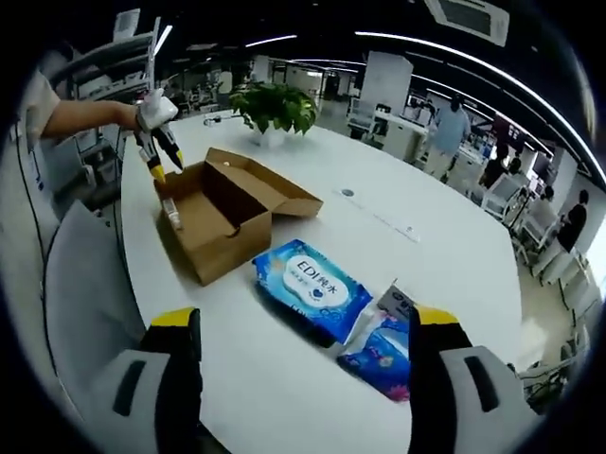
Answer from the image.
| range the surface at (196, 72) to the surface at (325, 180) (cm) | 623.9 |
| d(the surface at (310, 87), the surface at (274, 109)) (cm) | 594.2 |
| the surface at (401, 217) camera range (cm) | 52.7 |
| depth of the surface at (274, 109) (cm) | 67.4 |
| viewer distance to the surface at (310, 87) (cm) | 520.7 |
